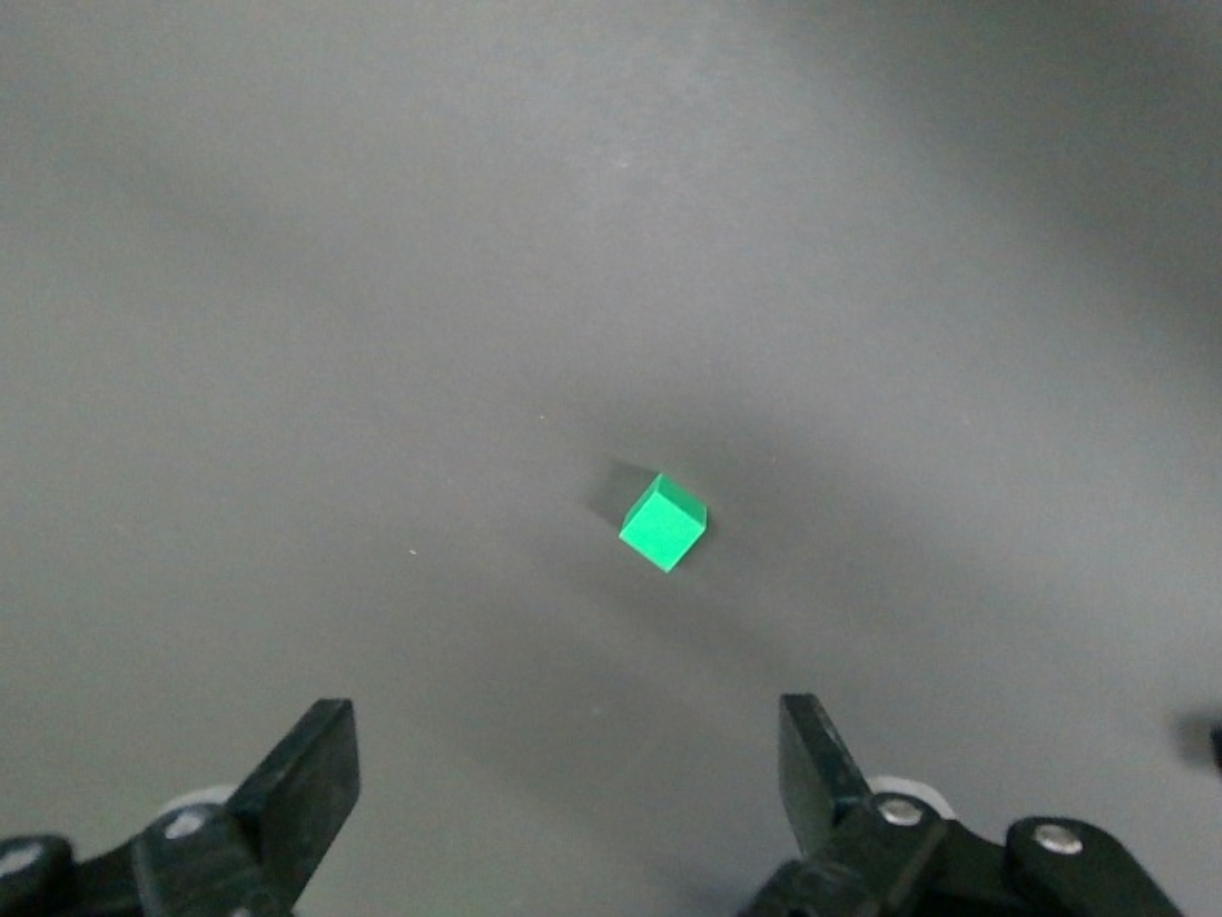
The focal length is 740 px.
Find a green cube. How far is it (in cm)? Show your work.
Pixel: (669, 520)
Edge pixels: (641, 554), (688, 491)
Apparent size = sqrt((688 - 641)^2 + (554 - 491)^2) = 79 px
Physical size ≈ 4.4 cm
Depth = focal length * physical size / apparent size = 740 * 4.4 / 79 = 41.2 cm
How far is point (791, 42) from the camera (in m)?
0.362
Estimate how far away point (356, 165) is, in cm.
40.2
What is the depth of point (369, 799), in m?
0.522
